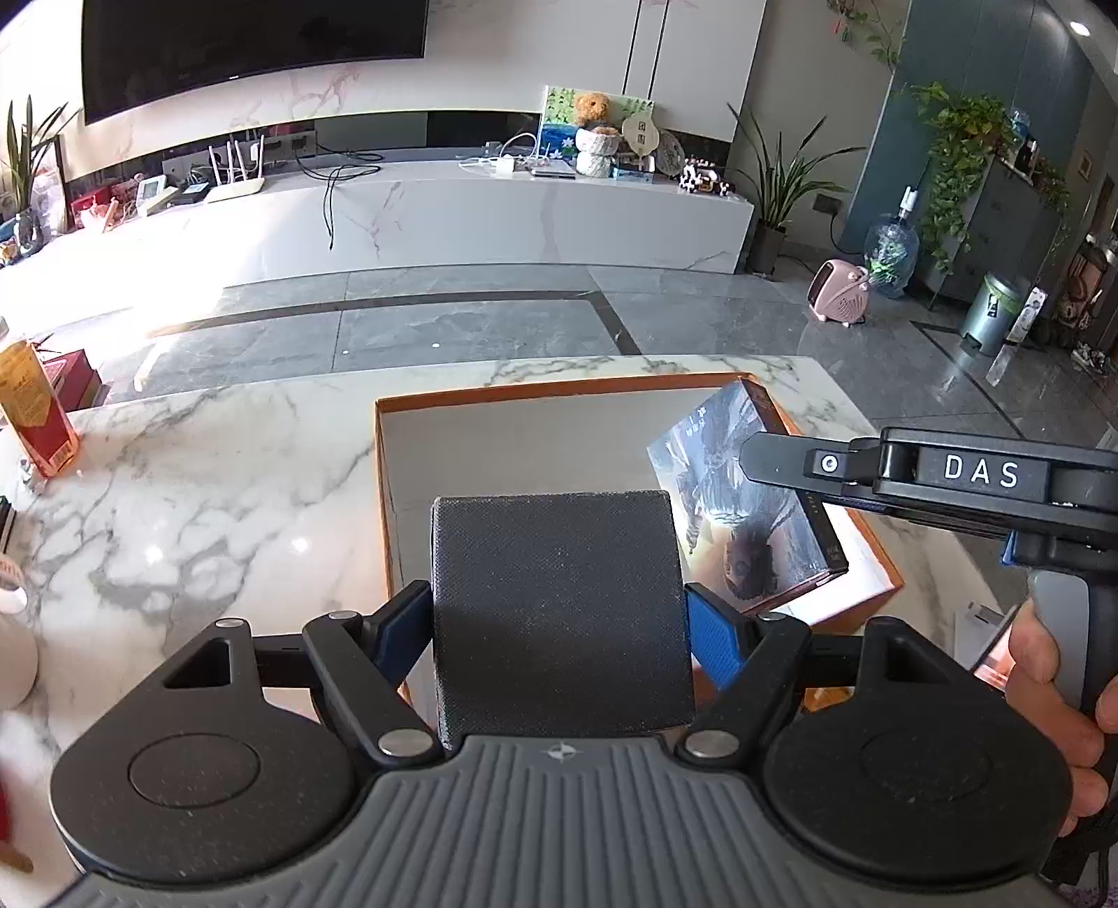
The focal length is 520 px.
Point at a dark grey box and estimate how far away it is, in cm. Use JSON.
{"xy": [560, 601], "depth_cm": 12.5}
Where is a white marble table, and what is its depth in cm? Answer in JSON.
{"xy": [196, 489], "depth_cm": 38.6}
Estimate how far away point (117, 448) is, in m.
0.399
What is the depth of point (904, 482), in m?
0.124
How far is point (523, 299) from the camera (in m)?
1.498
